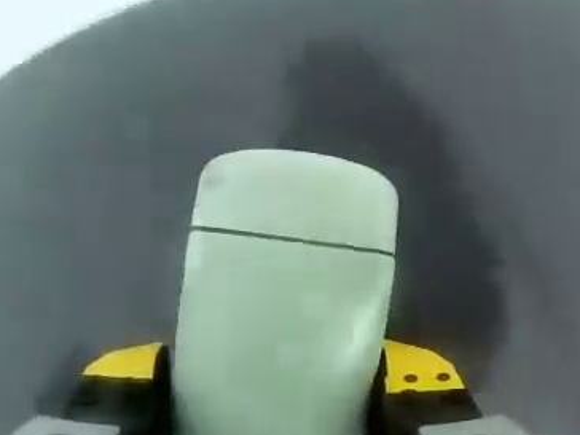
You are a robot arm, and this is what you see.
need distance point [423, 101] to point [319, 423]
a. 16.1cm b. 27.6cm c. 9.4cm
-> a
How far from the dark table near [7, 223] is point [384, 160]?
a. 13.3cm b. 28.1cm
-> b
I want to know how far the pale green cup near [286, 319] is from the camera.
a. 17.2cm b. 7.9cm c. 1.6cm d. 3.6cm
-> b
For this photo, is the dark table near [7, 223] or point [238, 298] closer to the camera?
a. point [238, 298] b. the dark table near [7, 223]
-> a
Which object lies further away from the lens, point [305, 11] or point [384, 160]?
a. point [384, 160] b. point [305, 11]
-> b
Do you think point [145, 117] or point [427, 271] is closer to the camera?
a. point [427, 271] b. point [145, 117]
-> a
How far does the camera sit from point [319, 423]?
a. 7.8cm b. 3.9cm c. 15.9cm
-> a
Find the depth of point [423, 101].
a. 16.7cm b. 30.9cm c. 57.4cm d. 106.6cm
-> a
